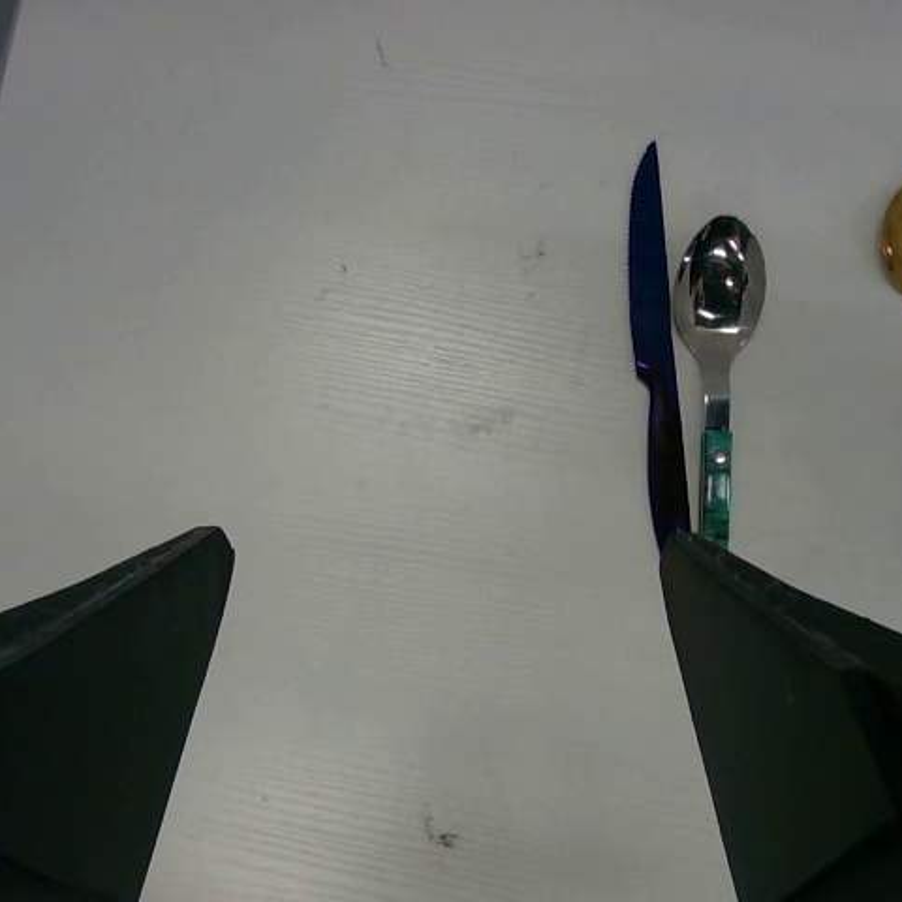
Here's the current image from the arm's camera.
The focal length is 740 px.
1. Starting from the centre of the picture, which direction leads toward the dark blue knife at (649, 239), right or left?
right
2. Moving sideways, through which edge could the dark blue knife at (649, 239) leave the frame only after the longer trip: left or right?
left
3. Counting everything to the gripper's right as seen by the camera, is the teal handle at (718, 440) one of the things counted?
yes
